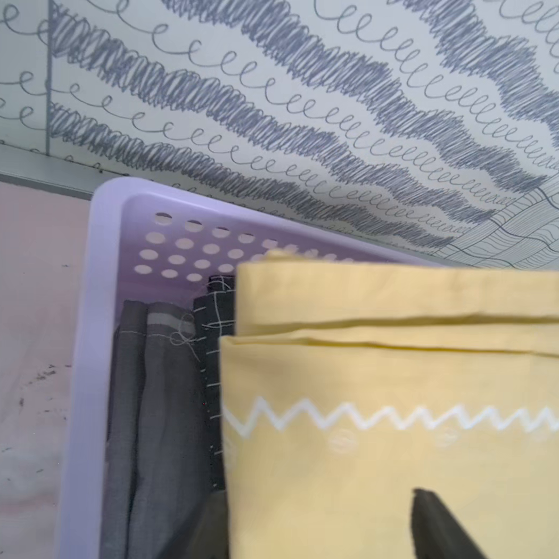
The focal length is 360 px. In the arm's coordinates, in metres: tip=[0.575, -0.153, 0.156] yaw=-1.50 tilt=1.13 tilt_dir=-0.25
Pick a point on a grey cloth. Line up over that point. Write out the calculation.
Grey cloth: pixel (174, 473)
Where the gripper would land: (184, 534)
Error right in the picture ≈ -0.016 m
Error up in the picture ≈ 0.022 m
Picture right, in the arm's axes = (cos(yaw), sin(yaw)) = (cos(-1.50), sin(-1.50)) = (0.071, -0.997)
Picture up, in the arm's axes = (-sin(yaw), cos(yaw)) = (0.997, 0.071)
Move = error right × picture right + error up × picture up = -0.016 × (0.071, -0.997) + 0.022 × (0.997, 0.071) = (0.021, 0.018) m
New position = tip + move = (0.575, -0.153) + (0.021, 0.018) = (0.596, -0.135) m
Length of the move = √(0.021² + 0.018²) = 0.028 m
Lined up before the move (within 0.02 m)? 0.028 ≥ 0.02, so no
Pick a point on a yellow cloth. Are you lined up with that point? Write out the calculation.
Yellow cloth: pixel (501, 389)
Where the gripper would land: (184, 534)
Error right in the picture ≈ 0.074 m
Error up in the picture ≈ 0.042 m
Picture right, in the arm's axes = (cos(yaw), sin(yaw)) = (cos(-1.50), sin(-1.50)) = (0.071, -0.997)
Picture up, in the arm's axes = (-sin(yaw), cos(yaw)) = (0.997, 0.071)
Move = error right × picture right + error up × picture up = 0.074 × (0.071, -0.997) + 0.042 × (0.997, 0.071) = (0.047, -0.071) m
New position = tip + move = (0.575, -0.153) + (0.047, -0.071) = (0.622, -0.224) m
Length of the move = √(0.047² + (-0.071)²) = 0.085 m
Lined up (within 0.02 m)? 0.085 ≥ 0.02, so no
